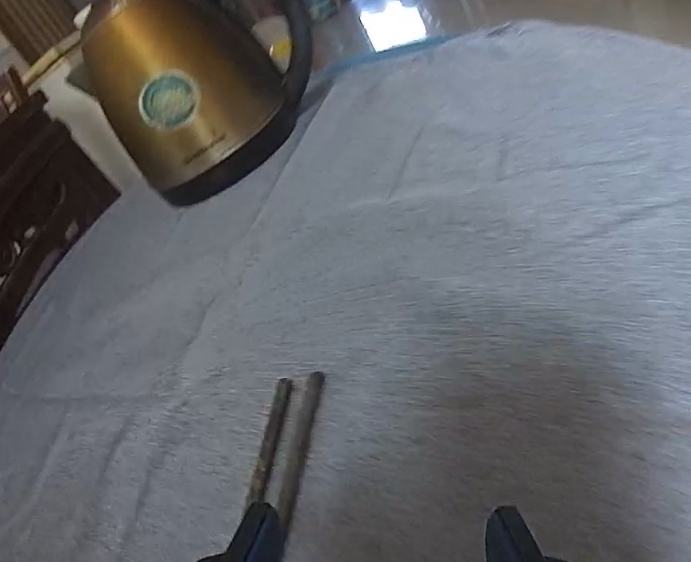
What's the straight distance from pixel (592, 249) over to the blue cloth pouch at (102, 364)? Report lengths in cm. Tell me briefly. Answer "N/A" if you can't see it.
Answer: N/A
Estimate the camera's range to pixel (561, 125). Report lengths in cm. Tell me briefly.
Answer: I'd say 29.0 cm.
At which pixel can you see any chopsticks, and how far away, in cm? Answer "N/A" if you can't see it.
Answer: (294, 458), 20.5 cm
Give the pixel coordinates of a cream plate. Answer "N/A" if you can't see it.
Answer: N/A
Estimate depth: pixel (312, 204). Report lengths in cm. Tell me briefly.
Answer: Looks like 34.1 cm.
